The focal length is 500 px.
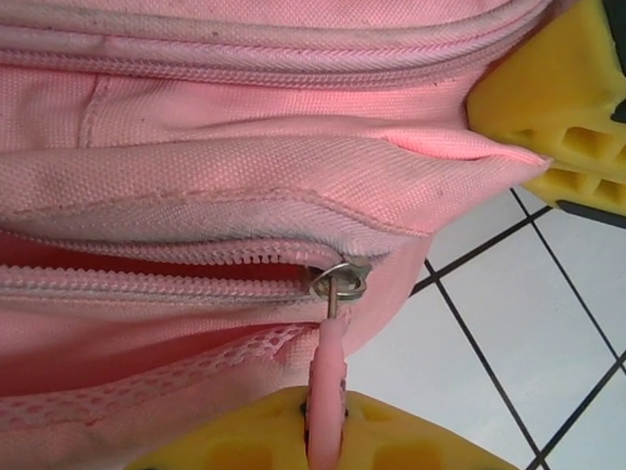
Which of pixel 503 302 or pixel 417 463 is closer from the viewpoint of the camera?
pixel 417 463

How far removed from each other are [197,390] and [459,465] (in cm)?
5.0

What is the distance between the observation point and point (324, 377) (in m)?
0.080

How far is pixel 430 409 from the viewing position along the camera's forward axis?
0.727 ft

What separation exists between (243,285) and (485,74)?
0.091 metres

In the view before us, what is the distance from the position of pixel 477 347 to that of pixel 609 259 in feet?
0.504

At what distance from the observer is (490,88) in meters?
0.132

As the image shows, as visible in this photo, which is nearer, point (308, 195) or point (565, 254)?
point (308, 195)

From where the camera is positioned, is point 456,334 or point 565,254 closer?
point 456,334

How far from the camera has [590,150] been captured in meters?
0.126

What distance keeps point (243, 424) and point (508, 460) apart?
20.0 centimetres

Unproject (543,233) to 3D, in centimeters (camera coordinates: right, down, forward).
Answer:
(14.6, -0.1, 31.5)

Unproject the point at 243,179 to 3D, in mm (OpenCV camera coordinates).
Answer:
(-11, -9, 78)

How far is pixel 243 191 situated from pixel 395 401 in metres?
0.164

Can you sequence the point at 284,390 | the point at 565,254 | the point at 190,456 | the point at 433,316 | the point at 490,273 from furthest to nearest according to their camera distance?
the point at 565,254, the point at 490,273, the point at 433,316, the point at 284,390, the point at 190,456

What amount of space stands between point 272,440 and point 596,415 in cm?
26.5

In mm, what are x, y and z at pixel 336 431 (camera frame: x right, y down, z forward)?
(3, 29, 74)

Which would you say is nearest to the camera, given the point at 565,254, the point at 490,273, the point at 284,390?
the point at 284,390

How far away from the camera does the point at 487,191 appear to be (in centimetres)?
11.1

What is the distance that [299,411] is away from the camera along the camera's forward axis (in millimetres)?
81

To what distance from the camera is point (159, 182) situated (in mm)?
75

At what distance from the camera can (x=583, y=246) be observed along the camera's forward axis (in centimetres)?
33.0

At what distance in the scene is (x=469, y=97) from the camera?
0.137 meters
